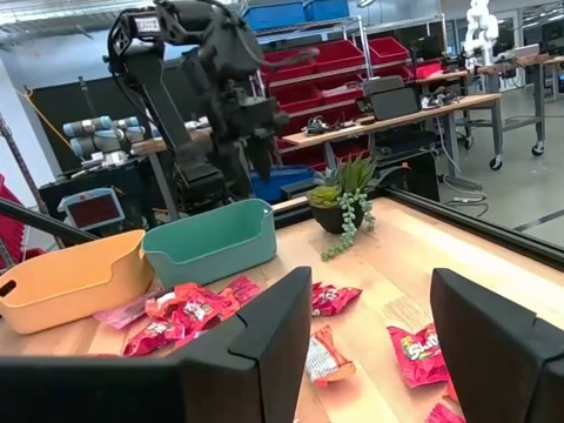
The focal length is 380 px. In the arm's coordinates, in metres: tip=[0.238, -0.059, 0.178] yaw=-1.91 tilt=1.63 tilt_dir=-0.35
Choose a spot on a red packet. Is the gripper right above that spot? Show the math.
Red packet: pixel (415, 347)
Where the gripper would land: below the picture
Error right in the picture: about 0.019 m
Error up in the picture: about 0.187 m
Picture right, in the arm's axes = (cos(yaw), sin(yaw)) = (cos(-1.91), sin(-1.91)) = (-0.333, -0.943)
Picture up, in the arm's axes = (-sin(yaw), cos(yaw)) = (0.943, -0.333)
Move = error right * picture right + error up * picture up = 0.019 * (-0.333, -0.943) + 0.187 * (0.943, -0.333) = (0.170, -0.080) m
New position = tip + move = (0.238, -0.059) + (0.170, -0.080) = (0.408, -0.139) m
Distance to move = sqrt(0.170^2 + (-0.080)^2) = 0.188 m
Lined up (within 0.02 m)? 0.188 >= 0.02, so no
